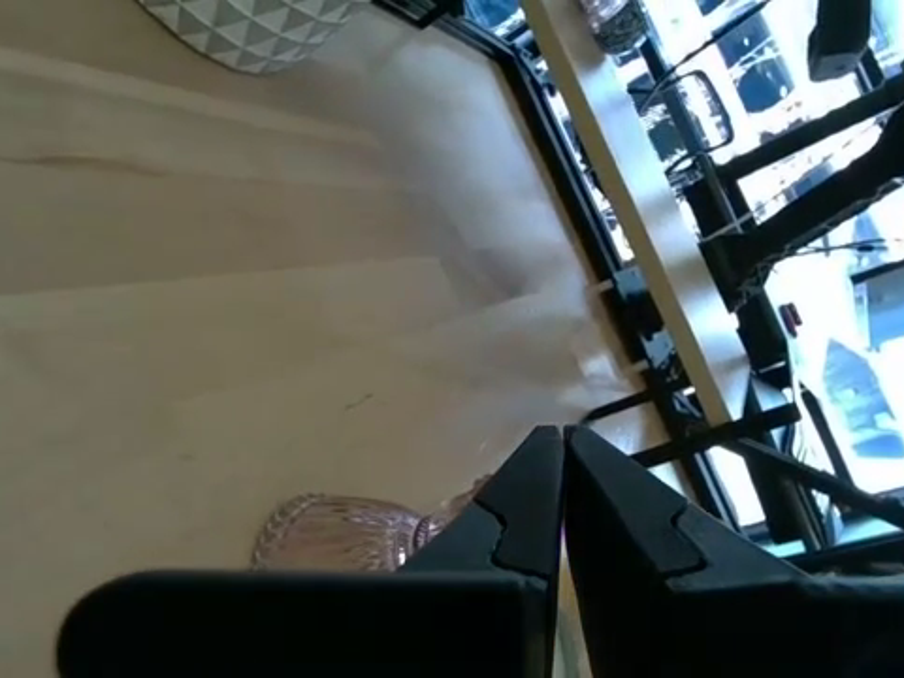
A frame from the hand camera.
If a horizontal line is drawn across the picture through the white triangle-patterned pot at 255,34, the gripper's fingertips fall below it.
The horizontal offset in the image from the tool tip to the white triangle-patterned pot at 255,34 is 13.2 centimeters to the left.
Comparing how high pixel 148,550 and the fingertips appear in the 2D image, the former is lower.
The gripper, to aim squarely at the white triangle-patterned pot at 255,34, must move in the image up.
